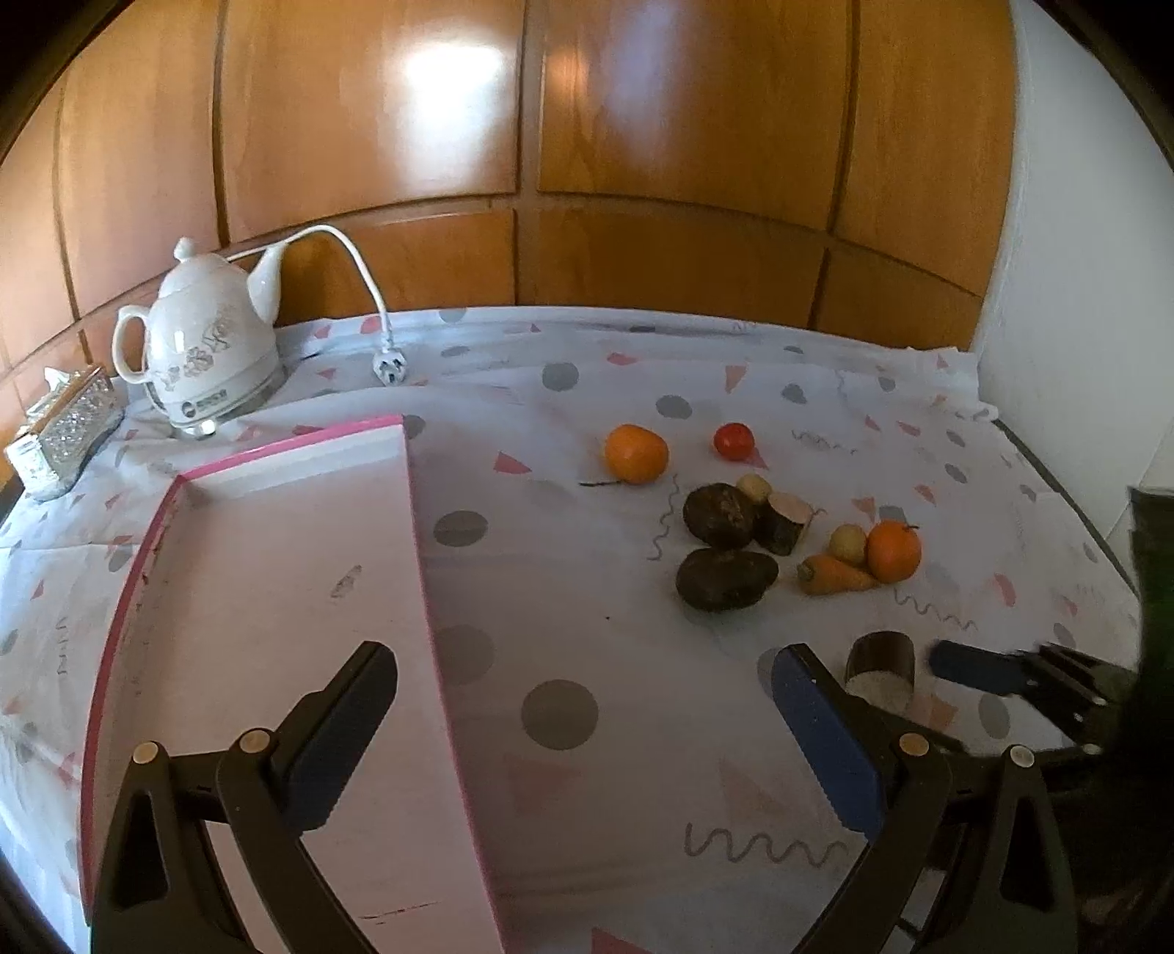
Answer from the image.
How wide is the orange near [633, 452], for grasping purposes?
4 centimeters

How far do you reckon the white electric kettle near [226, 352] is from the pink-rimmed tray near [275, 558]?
25 centimeters

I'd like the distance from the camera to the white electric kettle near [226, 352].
30 centimeters

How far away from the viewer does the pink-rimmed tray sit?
21 centimeters

